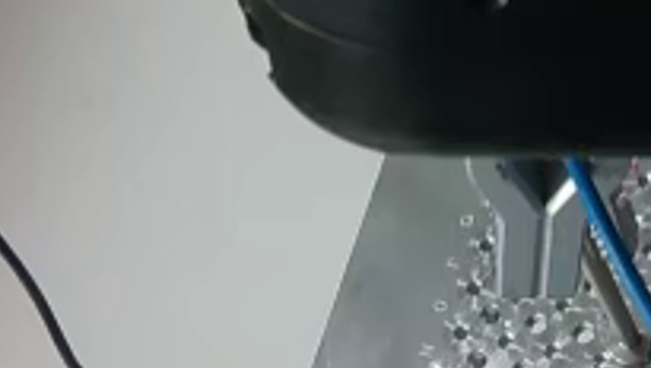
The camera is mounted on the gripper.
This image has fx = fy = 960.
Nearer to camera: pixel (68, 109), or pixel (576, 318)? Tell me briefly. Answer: Pixel (576, 318) is closer.
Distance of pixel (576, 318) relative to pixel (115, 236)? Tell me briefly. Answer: About 1.20 metres.
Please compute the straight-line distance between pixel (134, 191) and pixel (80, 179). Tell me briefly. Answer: Approximately 0.11 metres.
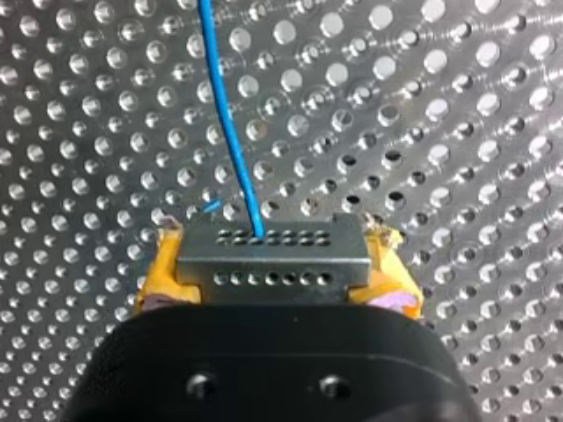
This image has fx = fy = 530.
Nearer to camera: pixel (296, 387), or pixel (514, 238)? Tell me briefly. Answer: Pixel (296, 387) is closer.
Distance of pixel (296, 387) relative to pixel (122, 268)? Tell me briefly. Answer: About 0.24 metres.
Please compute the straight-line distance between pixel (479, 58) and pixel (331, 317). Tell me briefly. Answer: Approximately 0.17 metres.
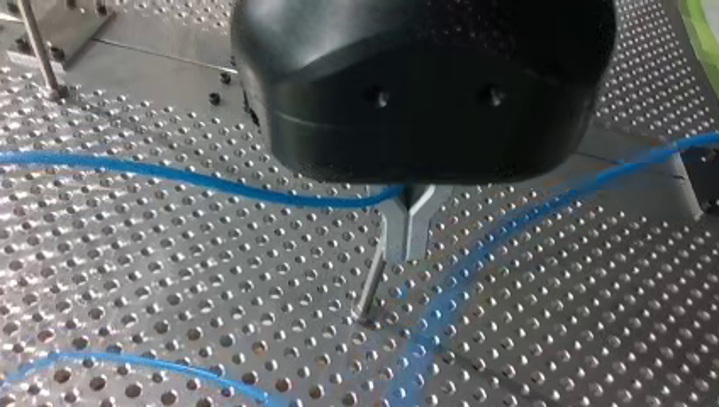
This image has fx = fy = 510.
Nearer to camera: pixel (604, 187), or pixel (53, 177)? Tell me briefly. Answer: Pixel (53, 177) is closer.
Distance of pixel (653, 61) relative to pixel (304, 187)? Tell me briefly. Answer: About 0.49 metres.
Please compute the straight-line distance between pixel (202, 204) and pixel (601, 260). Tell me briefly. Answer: Approximately 0.31 metres.
